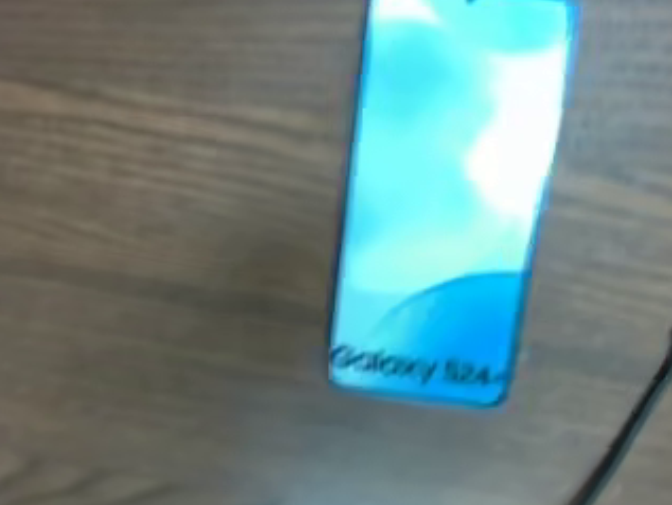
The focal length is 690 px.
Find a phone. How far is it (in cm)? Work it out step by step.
Location: (469, 43)
Opposite edges: (348, 177), (544, 202)
Span in the image = √((544 - 348)² + (202 - 177)²) = 198 px
Actual span ≈ 7.6 cm
Depth = focal length · actual span / span in the image = 690 · 7.6 / 198 = 26.5 cm
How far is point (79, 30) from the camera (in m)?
0.264
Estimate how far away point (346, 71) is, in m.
0.263
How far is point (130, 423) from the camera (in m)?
0.306
